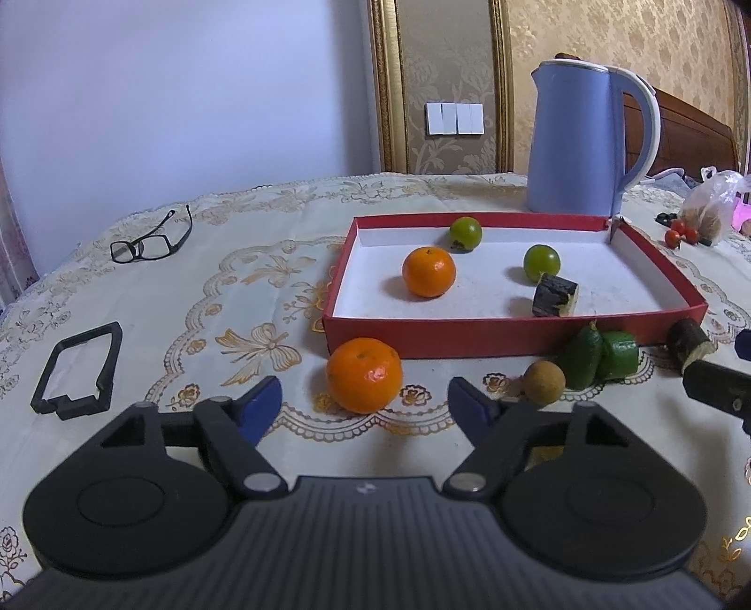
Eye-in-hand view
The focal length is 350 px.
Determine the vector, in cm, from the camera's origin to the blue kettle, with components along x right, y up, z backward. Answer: (27.9, 16.3, -37.8)
